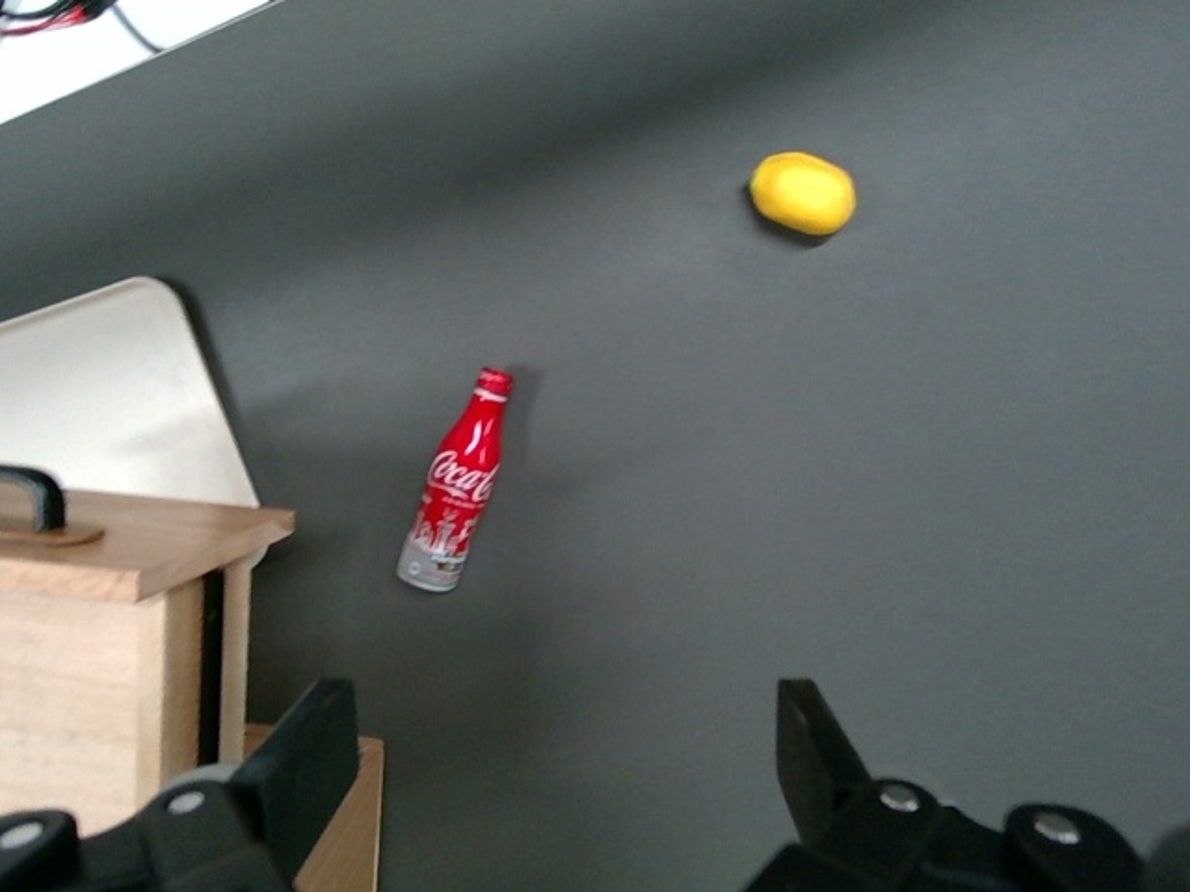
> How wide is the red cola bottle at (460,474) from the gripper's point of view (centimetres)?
About 5.1 cm across.
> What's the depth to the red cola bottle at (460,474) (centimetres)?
I'd estimate 57.7 cm.
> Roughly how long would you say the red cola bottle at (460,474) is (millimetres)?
around 190 mm
